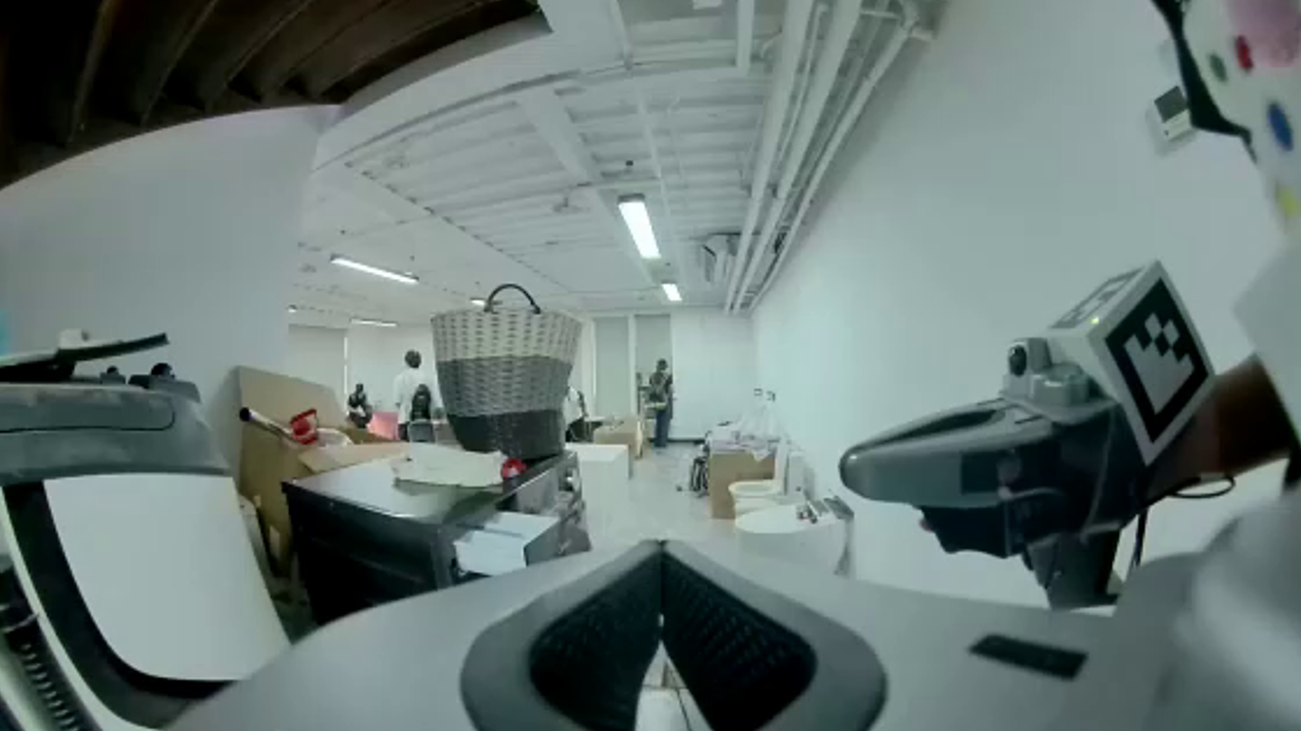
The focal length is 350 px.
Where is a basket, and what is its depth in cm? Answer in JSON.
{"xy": [503, 364], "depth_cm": 86.0}
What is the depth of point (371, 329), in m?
4.28
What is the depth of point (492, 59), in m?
1.09
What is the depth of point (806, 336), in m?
2.76
